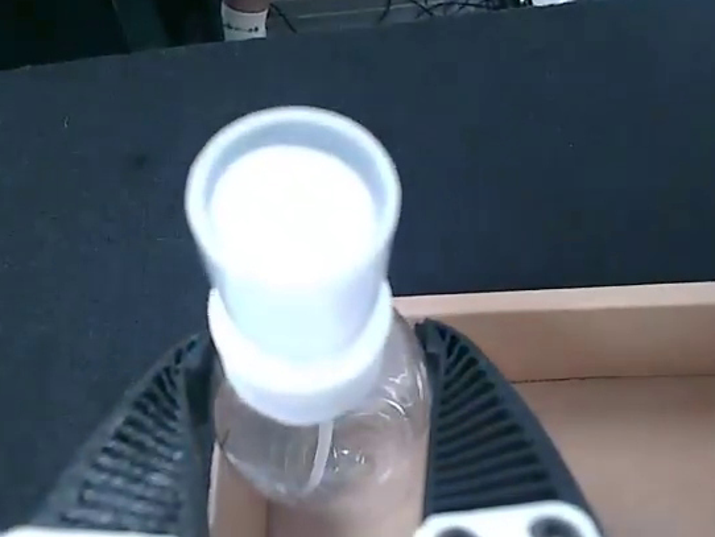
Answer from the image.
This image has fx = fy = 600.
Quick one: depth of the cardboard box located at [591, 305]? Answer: Depth: 15.8 centimetres.
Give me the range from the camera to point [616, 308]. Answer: Its depth is about 15.7 centimetres.
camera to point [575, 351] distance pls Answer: Estimated at 17.4 centimetres.
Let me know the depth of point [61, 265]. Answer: The depth is 22.9 centimetres.
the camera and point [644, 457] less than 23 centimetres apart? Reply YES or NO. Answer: YES.
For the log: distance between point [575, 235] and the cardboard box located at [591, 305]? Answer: Estimated: 6.3 centimetres.
